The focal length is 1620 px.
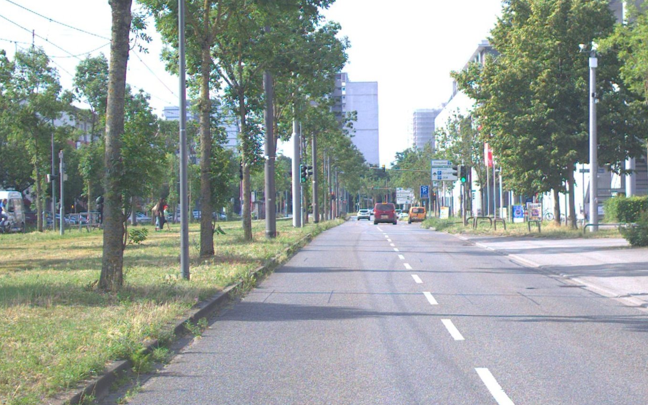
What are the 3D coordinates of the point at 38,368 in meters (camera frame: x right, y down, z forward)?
(-2.16, 1.25, 12.35)

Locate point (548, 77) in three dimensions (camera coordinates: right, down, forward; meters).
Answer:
(8.97, -4.98, 64.78)

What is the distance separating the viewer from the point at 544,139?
210 feet

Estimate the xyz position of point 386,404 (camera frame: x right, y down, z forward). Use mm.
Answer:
(459, 1483, 11988)

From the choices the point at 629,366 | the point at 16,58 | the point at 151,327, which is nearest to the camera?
the point at 629,366

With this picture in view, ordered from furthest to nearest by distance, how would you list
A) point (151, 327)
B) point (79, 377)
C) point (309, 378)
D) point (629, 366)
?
point (151, 327) → point (629, 366) → point (309, 378) → point (79, 377)

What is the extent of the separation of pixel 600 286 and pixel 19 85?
125 ft

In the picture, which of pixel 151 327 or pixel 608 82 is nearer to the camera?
pixel 151 327

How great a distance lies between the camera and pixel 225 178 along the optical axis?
34.2 metres

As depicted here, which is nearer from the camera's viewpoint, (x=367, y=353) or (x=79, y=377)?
(x=79, y=377)

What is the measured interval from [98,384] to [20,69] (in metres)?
51.9

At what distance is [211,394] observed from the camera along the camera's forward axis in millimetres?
12588

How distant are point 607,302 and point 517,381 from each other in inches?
449

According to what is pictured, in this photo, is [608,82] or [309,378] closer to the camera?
[309,378]

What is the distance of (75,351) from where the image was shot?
45.9 ft

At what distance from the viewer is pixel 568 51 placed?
64.0m

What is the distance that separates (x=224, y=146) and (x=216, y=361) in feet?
63.8

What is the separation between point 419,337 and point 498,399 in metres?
5.36

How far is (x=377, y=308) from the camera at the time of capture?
22353mm

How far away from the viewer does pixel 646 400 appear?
12413mm

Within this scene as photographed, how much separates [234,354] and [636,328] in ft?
19.8

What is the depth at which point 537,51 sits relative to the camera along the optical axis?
208 feet

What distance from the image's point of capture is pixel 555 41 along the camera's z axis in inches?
2507
